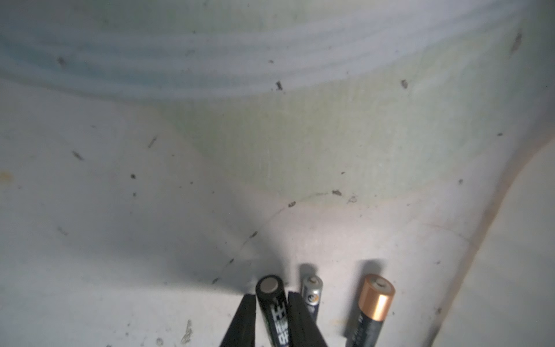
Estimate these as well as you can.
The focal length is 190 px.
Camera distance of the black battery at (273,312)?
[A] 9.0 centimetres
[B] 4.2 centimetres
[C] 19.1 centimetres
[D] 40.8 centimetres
[A]
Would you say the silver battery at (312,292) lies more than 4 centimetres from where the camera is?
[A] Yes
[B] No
[A]
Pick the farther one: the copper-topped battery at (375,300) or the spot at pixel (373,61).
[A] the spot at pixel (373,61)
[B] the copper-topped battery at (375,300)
[B]
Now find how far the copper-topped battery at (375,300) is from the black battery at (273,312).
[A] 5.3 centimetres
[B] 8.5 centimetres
[A]
